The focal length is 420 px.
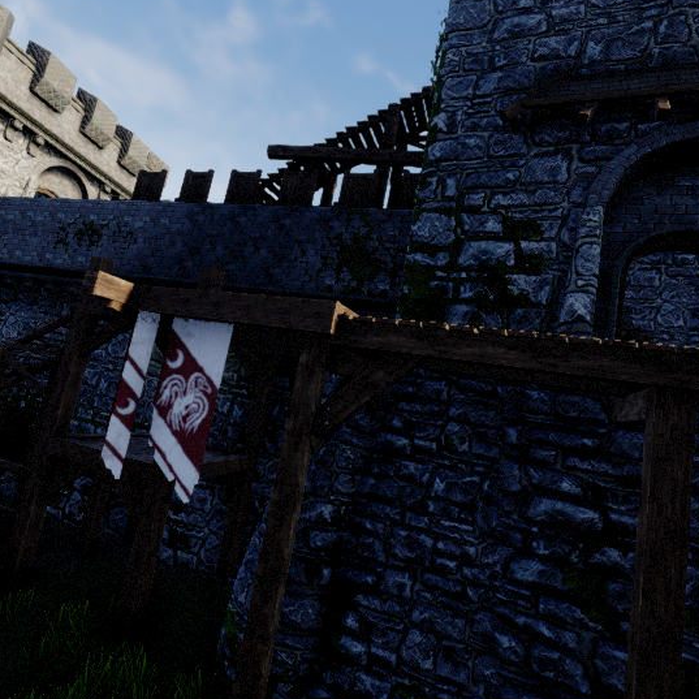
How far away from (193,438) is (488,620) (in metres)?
5.00

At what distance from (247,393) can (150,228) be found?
6.38m

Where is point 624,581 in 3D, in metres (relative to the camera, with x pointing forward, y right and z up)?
(5.47, 3.70, -3.11)

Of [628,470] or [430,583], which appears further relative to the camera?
[430,583]

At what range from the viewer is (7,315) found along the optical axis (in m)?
15.7

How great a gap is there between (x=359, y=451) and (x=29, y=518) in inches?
285

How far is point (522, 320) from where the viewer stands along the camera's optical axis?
284 inches

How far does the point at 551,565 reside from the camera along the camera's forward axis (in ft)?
19.0

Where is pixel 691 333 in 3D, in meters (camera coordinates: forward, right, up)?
(12.62, 10.89, 0.51)

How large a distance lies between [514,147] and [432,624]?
833 cm

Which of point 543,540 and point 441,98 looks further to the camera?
point 441,98

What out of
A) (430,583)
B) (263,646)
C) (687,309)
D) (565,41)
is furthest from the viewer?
(687,309)

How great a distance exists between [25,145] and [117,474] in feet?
61.0

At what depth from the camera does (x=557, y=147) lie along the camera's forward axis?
7494 millimetres

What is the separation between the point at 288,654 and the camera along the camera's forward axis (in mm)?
6378

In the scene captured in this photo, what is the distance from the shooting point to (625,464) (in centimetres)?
585

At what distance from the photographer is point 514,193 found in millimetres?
7675

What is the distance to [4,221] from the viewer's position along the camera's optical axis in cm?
1591

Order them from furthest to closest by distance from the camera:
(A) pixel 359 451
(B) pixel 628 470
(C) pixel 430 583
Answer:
(A) pixel 359 451
(C) pixel 430 583
(B) pixel 628 470

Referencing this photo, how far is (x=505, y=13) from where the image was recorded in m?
8.41

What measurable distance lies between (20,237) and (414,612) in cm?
1760

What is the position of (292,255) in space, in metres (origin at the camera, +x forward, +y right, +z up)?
(11.72, -1.57, 2.64)
